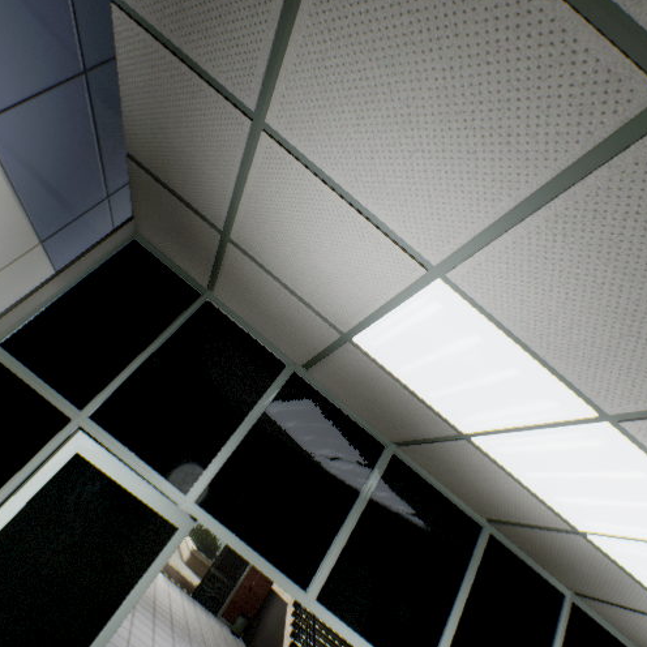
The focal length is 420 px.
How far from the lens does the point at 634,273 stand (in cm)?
130

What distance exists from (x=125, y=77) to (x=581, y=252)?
7.14ft

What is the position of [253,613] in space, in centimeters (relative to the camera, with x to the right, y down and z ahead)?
(-226, 936, 1433)

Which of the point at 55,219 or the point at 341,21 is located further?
the point at 55,219

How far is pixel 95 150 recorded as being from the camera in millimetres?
2299

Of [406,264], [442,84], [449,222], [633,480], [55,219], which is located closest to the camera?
[442,84]

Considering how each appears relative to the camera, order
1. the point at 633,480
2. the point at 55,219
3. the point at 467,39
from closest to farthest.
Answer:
the point at 467,39, the point at 633,480, the point at 55,219

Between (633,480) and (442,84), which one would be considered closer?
(442,84)

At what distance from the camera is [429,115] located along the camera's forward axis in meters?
1.28

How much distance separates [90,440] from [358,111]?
2346 millimetres

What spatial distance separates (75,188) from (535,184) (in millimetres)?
2418

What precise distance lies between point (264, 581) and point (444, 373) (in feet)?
49.6

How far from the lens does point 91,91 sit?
1.96 m

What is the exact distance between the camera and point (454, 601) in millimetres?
3379

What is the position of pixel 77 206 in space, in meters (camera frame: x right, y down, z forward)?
(-1.51, -0.73, 2.54)

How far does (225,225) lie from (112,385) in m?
1.43

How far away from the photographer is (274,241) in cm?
233

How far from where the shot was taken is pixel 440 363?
2.29 meters

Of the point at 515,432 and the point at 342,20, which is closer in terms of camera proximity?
the point at 342,20

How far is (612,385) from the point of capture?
5.58ft

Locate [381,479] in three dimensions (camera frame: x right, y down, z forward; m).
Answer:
(0.47, 1.25, 3.48)

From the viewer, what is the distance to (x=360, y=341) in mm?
2610

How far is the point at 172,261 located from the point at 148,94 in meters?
1.58
